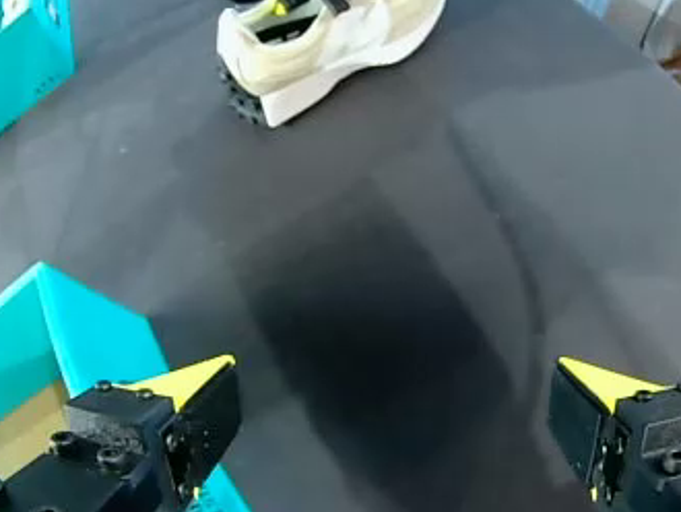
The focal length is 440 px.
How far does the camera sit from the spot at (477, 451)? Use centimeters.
30.1 centimeters.
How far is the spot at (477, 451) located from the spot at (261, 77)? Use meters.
0.367 meters.
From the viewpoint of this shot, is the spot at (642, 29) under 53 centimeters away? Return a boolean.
False
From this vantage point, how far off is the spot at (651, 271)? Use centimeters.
32.4 centimeters.
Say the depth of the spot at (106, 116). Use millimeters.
477 millimeters.
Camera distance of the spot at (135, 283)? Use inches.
15.3 inches.
